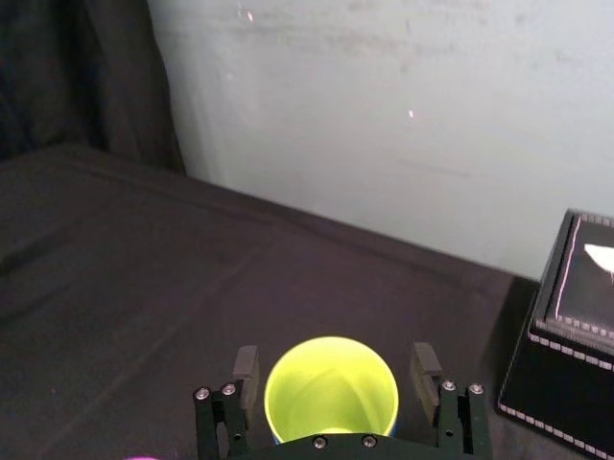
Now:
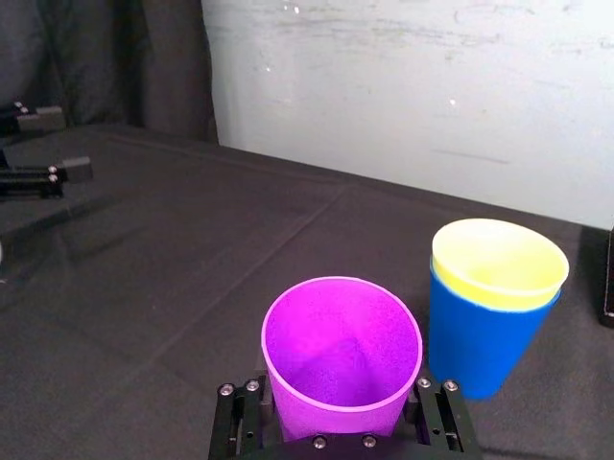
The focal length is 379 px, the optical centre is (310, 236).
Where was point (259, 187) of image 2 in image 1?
[194, 228]
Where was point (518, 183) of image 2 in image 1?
[483, 199]
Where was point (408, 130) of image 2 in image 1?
[370, 142]
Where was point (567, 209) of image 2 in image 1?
[533, 226]
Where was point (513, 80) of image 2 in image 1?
[471, 93]
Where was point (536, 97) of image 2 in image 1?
[496, 112]
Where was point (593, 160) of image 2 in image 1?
[556, 178]
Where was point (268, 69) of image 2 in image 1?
[230, 78]
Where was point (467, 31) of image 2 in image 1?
[421, 41]
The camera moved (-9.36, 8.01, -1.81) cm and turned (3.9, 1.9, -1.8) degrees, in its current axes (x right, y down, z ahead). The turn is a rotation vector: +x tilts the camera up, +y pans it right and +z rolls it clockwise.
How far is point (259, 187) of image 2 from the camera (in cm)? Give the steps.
In image 1: (194, 228)
Lens distortion: small
Without the rotation = (194, 228) rotated by (-3.9, -1.9, 1.8) degrees = (180, 250)
Shift in x = 180 − 259 = -79 px
Pixels from centre = 180 − 310 = -130 px
Depth = (focal length × move right − pixels from centre × move ahead) / shift = (379 × (-9.36) − (-130) × (-1.81)) / (-79) = (-3547.44 − 235.3) / (-79) = -3782.74 / (-79) = 47.9 cm
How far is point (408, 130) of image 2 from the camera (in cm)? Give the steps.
In image 1: (370, 142)
Lens distortion: small
Without the rotation = (370, 142) rotated by (-3.9, -1.9, 1.8) degrees = (359, 171)
Shift in x = 359 − 408 = -49 px
Pixels from centre = 359 − 310 = 49 px
Depth = (focal length × move right − pixels from centre × move ahead) / shift = (379 × (-9.36) − 49 × (-1.81)) / (-49) = (-3547.44 − (-88.69)) / (-49) = -3458.75 / (-49) = 70.6 cm
